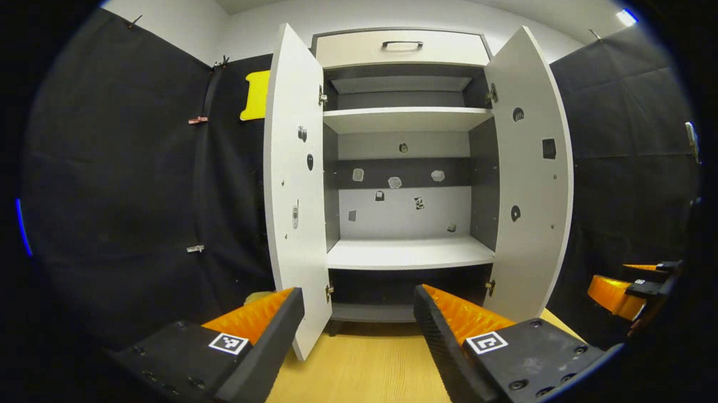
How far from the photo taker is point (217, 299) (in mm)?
938

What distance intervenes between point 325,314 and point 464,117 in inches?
29.71

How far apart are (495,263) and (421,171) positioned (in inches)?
17.36

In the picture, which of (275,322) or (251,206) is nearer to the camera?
(275,322)

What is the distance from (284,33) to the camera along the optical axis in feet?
0.983

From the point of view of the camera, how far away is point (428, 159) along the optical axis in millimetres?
780

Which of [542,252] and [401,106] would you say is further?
[401,106]

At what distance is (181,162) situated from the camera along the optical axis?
2.675 ft

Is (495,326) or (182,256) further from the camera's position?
(182,256)

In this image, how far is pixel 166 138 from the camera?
73.5 cm

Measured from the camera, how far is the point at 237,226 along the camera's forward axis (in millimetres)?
896

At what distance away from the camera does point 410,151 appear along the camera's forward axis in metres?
0.785

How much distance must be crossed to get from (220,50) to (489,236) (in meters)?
1.573

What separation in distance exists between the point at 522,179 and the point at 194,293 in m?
1.372

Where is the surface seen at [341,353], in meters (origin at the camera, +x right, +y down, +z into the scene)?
(-0.049, 0.513, 0.532)

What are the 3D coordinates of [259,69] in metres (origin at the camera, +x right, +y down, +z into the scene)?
(-0.461, -0.679, 0.809)

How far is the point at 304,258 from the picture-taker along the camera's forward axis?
1.462 feet
